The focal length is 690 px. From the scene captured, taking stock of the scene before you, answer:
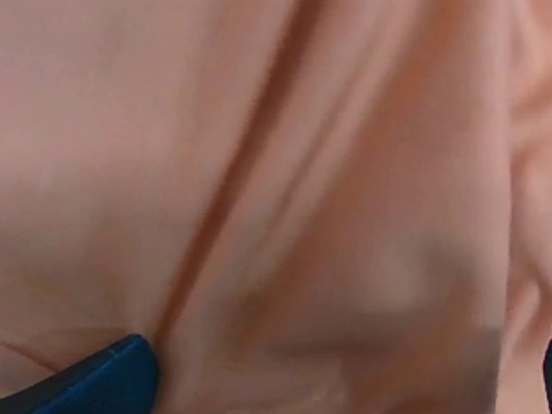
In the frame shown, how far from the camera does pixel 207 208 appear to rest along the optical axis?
15.1cm

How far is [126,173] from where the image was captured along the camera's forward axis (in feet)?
0.476

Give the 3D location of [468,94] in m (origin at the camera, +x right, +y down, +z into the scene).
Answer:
(0.041, -0.024, 0.147)

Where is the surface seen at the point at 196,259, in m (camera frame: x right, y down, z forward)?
(-0.017, 0.012, 0.154)

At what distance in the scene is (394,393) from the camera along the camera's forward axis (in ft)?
0.531

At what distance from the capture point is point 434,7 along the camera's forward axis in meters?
0.146

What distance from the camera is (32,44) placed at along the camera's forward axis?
13.4cm

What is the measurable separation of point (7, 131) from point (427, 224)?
8.6 cm

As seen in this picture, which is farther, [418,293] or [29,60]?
[418,293]

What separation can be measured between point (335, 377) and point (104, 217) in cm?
6.3

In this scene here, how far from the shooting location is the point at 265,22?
14.1 centimetres

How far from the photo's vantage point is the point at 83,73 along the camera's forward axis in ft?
0.452

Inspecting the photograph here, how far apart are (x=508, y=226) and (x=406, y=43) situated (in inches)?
1.89

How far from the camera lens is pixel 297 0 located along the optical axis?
0.142 meters

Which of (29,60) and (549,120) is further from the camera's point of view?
(549,120)

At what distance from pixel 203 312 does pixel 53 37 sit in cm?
6.2

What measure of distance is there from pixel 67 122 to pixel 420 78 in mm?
72

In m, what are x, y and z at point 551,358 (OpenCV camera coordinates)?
(0.058, 0.032, 0.137)

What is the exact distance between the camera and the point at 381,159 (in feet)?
0.499

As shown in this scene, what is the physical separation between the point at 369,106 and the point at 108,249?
0.206 feet
